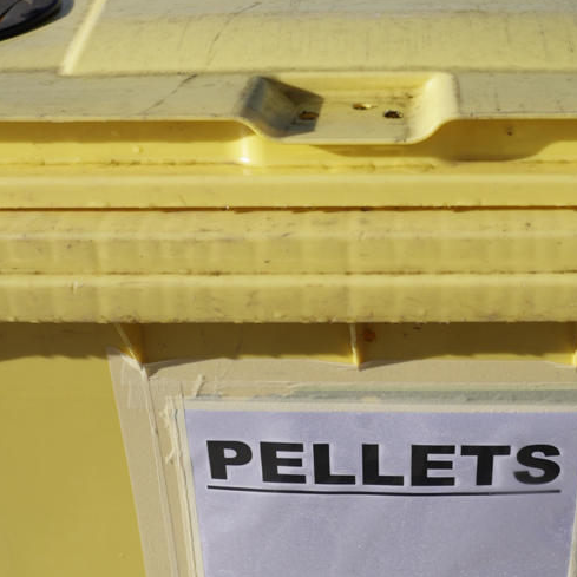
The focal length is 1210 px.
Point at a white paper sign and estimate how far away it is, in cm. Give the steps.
Location: (386, 506)
Opposite edges: (196, 506), (576, 511)
Apparent size = sqrt((576 - 196)^2 + (511 - 506)^2) = 380 px
Actual size: about 28.6 cm
Distance = focal length * actual size / apparent size = 1210 * 28.6 / 380 = 91.1 cm
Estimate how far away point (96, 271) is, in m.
0.820
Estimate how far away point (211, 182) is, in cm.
82.9
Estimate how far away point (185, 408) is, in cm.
87.8
